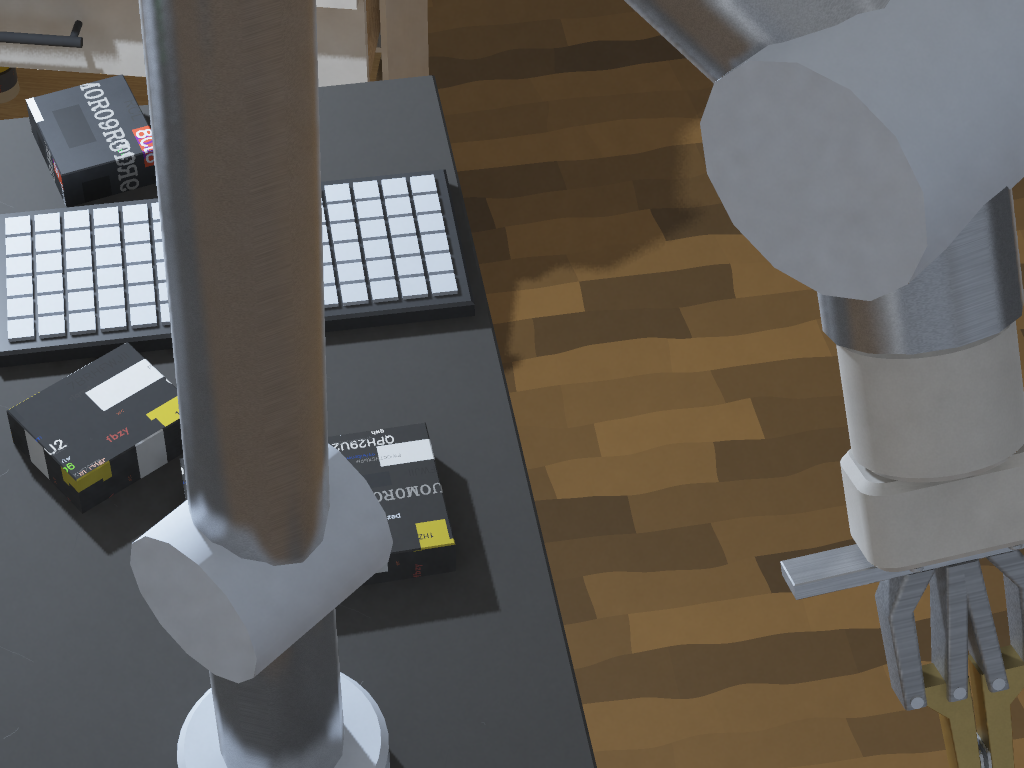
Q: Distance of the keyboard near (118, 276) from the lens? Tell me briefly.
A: Roughly 1.51 m.
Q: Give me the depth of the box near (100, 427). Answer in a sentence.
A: The depth is 1.40 m.
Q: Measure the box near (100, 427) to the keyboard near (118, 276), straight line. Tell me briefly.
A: 0.14 m or so.
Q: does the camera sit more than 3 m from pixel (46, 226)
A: no
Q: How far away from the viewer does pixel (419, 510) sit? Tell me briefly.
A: Estimated at 1.37 m.
